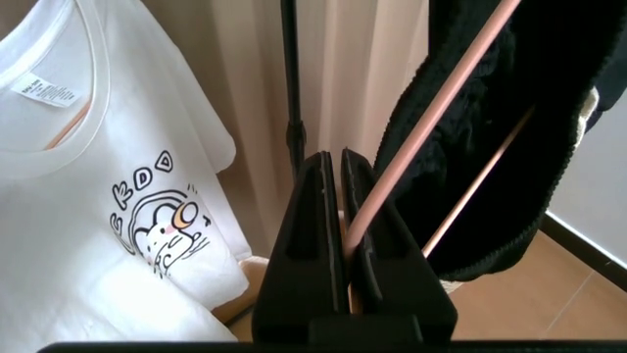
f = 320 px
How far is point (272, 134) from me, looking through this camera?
35.4 inches
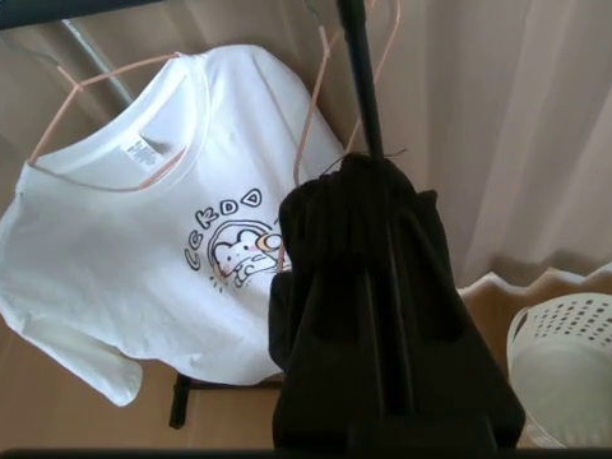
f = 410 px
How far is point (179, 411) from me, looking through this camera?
53.1 inches
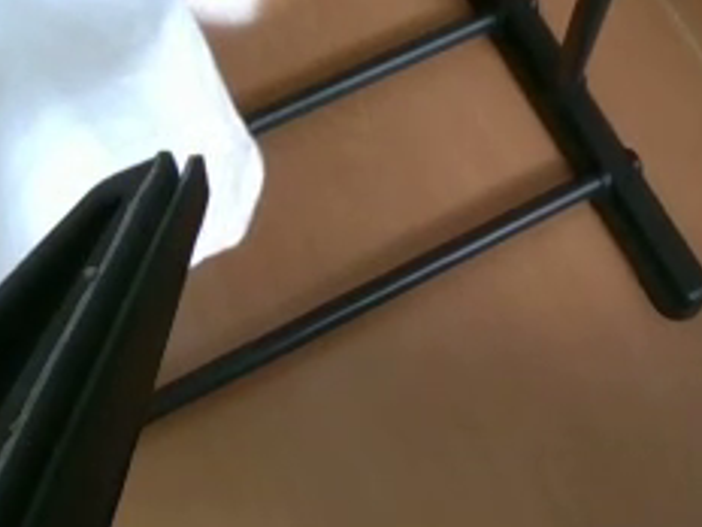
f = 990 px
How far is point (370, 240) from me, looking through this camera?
30.2 inches
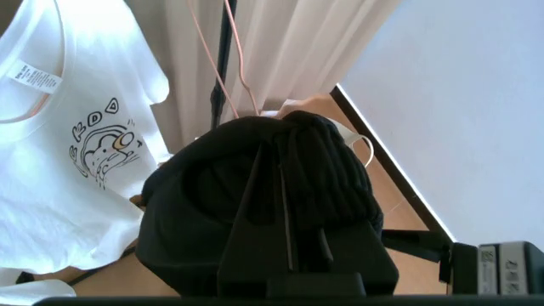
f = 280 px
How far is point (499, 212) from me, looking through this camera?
47.3 inches
